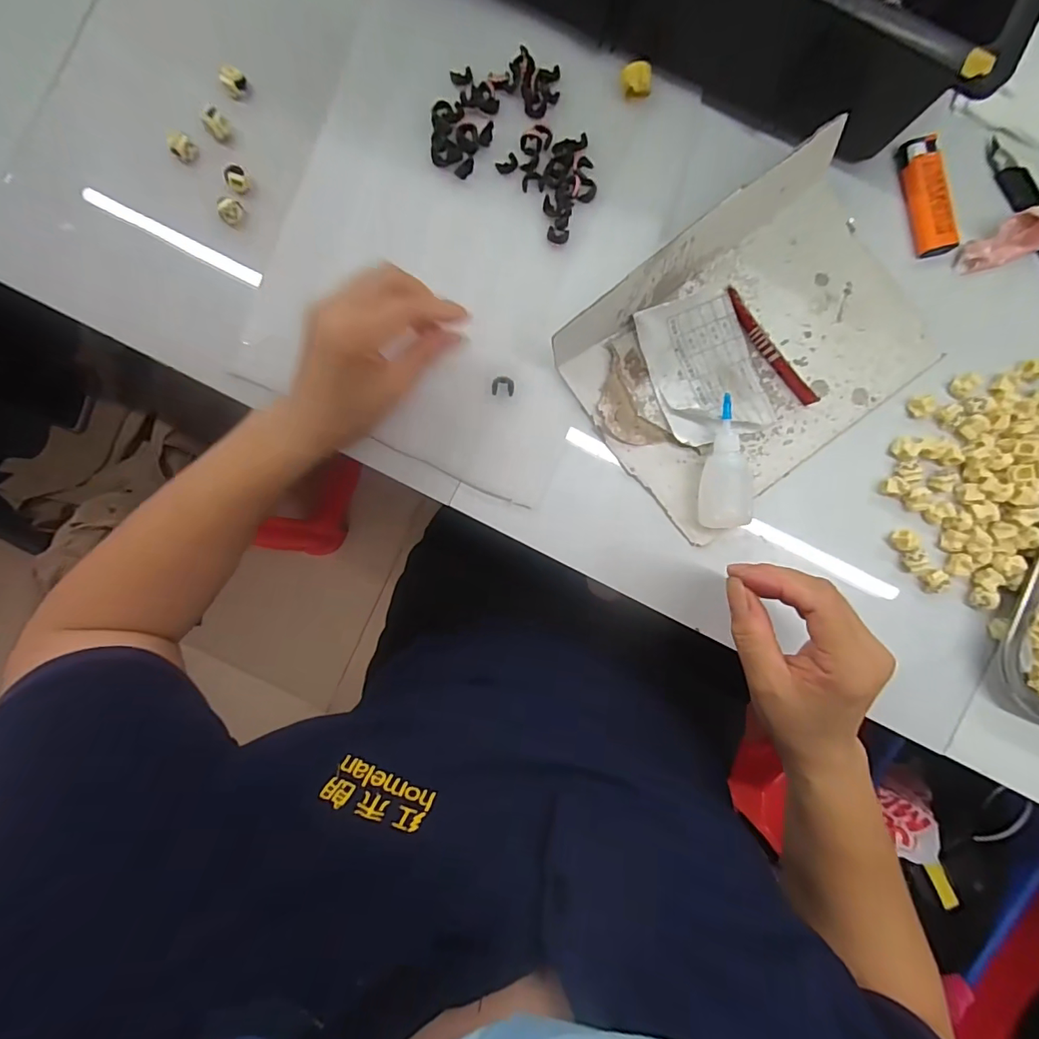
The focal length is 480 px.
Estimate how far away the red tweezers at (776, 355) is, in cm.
34.0
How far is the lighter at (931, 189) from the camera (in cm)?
34.3
